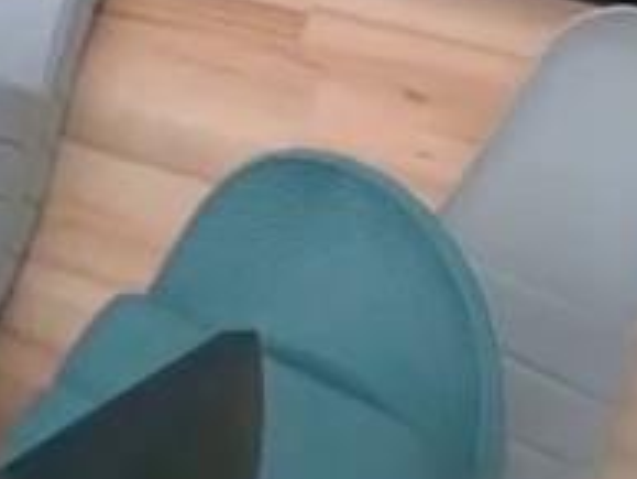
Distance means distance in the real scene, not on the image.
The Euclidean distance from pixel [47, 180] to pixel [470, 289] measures 31 cm.
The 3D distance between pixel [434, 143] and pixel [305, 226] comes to 21 cm.
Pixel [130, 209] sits 49 cm from the camera.
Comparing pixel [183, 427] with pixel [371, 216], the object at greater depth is pixel [371, 216].
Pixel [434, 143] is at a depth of 46 cm.
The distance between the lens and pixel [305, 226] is 26 cm.
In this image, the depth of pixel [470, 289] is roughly 24 cm.
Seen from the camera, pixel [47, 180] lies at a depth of 51 cm.
